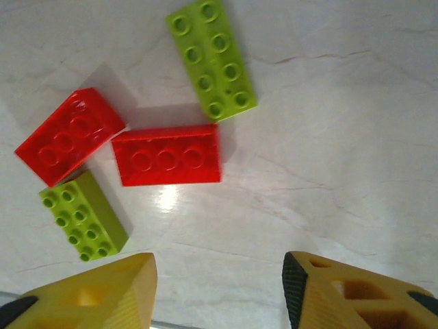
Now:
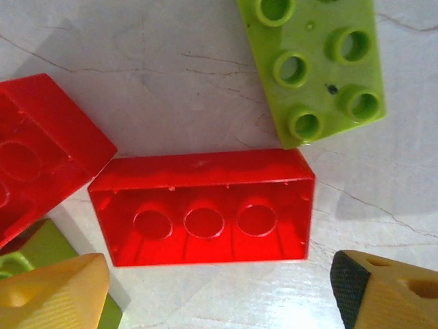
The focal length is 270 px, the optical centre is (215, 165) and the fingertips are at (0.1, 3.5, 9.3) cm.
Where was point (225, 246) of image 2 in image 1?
[178, 174]
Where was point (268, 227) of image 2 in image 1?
[199, 163]
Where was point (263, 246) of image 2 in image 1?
[197, 174]
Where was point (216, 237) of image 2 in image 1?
[173, 169]
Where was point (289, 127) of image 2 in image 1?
[207, 110]
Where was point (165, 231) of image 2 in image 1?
[148, 165]
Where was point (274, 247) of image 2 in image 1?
[202, 175]
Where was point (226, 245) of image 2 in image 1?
[178, 173]
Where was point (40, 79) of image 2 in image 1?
[90, 90]
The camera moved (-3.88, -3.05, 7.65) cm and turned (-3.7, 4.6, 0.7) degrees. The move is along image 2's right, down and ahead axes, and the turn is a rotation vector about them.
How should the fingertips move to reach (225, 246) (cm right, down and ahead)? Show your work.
In image 1: (178, 174)
Lens distortion: small
With the camera's turn undone = (178, 174) rotated by (3.7, -4.6, -0.7) degrees = (156, 157)
Disparity in y = 157 − 246 = -89 px
Pixels from centre = 157 − 165 = -8 px
Depth = (focal length × move down − pixels from centre × move ahead) ÷ disparity = (270 × (-3.05) − (-8) × 7.65) ÷ (-89) = (-823.5 − (-61.2)) ÷ (-89) = -762.3 ÷ (-89) = 8.6 cm
Right of the camera = (x − centre x) × depth ÷ focal length = (225 − 215) × 8.6 ÷ 270 = 0.3 cm
Down from the camera = (y − centre y) × depth ÷ focal length = (246 − 165) × 8.6 ÷ 270 = 2.6 cm
From the fingertips = (right, down, depth) − fingertips = (0.3, 2.6, 8.6) − (0.1, 3.5, 9.3) = (0.2, -0.9, -0.7) cm
Would closing now pinch that exact spot? maybe
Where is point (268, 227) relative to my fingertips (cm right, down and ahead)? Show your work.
In image 1: (199, 163)
Lens distortion: small
With the camera's turn undone = (199, 163) rotated by (3.7, -4.6, -0.7) degrees = (177, 146)
Disparity in x = 177 − 268 = -91 px
Pixels from centre = 177 − 215 = -38 px
Depth = (focal length × move right − pixels from centre × move ahead) ÷ disparity = (270 × (-3.88) − (-38) × 7.65) ÷ (-91) = (-1047.6 − (-290.7)) ÷ (-91) = -756.9 ÷ (-91) = 8.3 cm
Right of the camera = (x − centre x) × depth ÷ focal length = (268 − 215) × 8.3 ÷ 270 = 1.6 cm
Down from the camera = (y − centre y) × depth ÷ focal length = (227 − 165) × 8.3 ÷ 270 = 1.9 cm
From the fingertips = (right, down, depth) − fingertips = (1.6, 1.9, 8.3) − (0.1, 3.5, 9.3) = (1.5, -1.6, -1.0) cm
Would closing now pinch that exact spot? no
